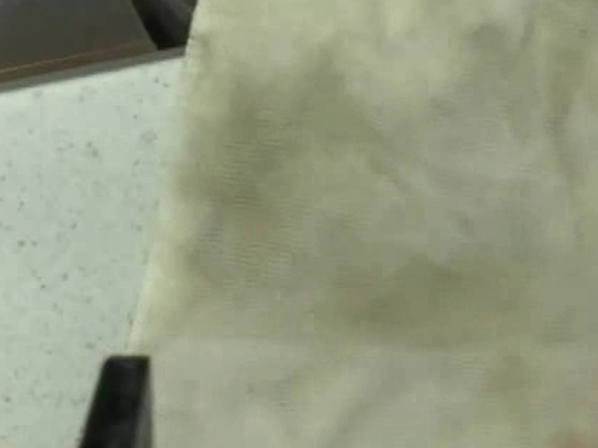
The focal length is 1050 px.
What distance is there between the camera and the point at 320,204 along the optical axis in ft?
1.121

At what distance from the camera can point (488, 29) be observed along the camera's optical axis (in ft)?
1.103

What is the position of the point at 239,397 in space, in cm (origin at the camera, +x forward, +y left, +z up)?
(35.8, 2.1, -6.0)

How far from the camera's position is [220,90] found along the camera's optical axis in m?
0.327

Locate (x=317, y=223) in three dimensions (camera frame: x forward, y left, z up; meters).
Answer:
(0.343, -0.006, 0.000)

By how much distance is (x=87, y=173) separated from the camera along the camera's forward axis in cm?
32.9

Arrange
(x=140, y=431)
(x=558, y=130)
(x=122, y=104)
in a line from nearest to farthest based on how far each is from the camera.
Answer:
(x=140, y=431) → (x=122, y=104) → (x=558, y=130)

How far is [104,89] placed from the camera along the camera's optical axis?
1.058 ft

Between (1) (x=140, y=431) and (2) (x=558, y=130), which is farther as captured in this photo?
(2) (x=558, y=130)

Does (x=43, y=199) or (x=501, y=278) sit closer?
(x=43, y=199)

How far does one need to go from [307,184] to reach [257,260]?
3.0 centimetres

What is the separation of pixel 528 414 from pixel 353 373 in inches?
2.60

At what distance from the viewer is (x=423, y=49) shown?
0.334m

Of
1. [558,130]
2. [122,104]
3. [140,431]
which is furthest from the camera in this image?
[558,130]

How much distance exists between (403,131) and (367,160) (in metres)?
0.014

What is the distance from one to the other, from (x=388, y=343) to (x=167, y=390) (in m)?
0.077

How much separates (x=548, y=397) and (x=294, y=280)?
102 mm

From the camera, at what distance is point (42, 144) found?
324 mm

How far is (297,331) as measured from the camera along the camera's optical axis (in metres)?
0.354

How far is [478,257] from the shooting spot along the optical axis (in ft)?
1.167

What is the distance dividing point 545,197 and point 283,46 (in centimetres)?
10.2

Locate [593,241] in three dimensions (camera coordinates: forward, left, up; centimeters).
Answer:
(36.2, -9.9, -0.6)

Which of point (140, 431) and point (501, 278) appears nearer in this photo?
point (140, 431)
